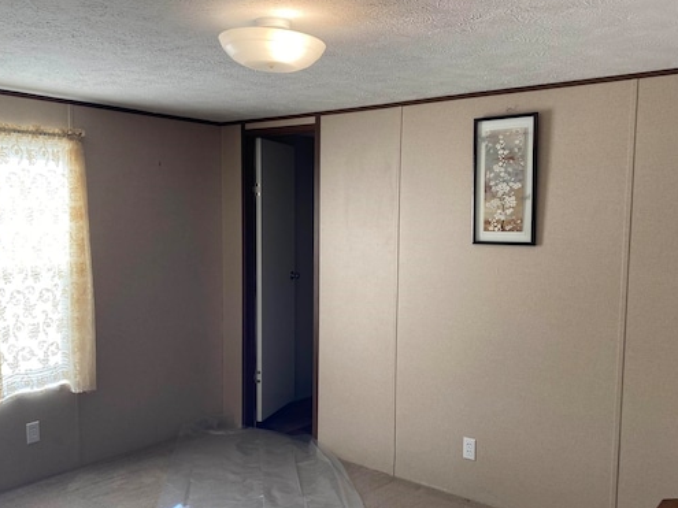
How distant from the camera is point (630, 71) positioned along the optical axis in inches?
120

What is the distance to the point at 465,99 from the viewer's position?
11.9ft

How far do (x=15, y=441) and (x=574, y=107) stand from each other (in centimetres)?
353

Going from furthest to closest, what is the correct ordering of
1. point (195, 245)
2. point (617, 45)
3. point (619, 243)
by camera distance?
point (195, 245), point (619, 243), point (617, 45)

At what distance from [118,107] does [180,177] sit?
0.66 m

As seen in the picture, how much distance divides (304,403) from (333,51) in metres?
3.52

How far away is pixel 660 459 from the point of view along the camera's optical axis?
3.04m

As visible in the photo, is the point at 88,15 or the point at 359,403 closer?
the point at 88,15

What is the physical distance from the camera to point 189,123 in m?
4.64

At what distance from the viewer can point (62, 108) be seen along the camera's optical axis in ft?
12.7

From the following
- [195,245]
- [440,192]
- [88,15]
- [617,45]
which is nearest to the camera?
[88,15]

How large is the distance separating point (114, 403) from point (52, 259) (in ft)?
3.45

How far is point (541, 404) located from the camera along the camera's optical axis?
134 inches

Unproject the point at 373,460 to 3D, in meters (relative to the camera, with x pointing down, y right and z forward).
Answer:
(1.30, 0.22, 4.10)

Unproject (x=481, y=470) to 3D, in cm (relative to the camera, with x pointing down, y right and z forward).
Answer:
(121, 79, 364)

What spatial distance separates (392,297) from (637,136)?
62.9 inches

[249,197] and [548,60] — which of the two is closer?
[548,60]

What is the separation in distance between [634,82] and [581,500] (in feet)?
6.70

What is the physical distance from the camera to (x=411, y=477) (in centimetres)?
392

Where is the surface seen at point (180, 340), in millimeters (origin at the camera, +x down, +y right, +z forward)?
(618, -1136, 4642)

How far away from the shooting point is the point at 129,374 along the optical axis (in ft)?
14.1

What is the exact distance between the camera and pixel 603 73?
3073 mm

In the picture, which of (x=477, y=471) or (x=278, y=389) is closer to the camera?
(x=477, y=471)
